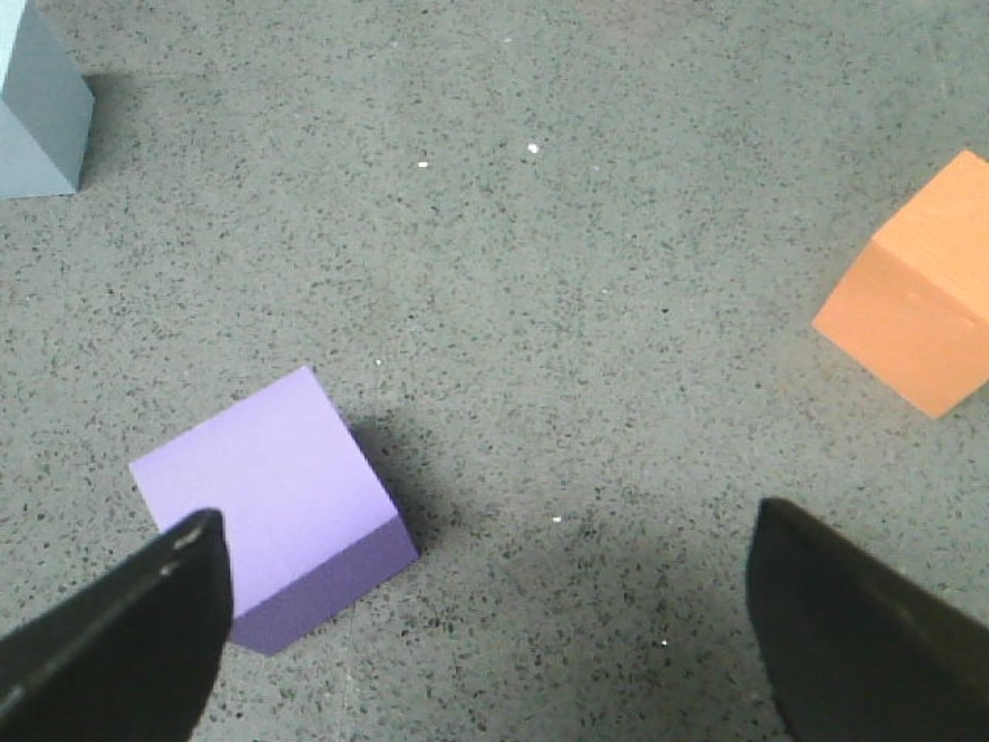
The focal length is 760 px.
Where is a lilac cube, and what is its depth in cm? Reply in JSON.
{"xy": [317, 534], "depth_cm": 22.3}
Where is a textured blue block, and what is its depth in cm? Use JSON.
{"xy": [47, 99], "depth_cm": 33.6}
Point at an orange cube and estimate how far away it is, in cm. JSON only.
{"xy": [907, 309], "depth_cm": 27.3}
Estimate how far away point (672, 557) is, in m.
0.276
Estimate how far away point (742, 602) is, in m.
0.269
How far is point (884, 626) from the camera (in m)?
0.082
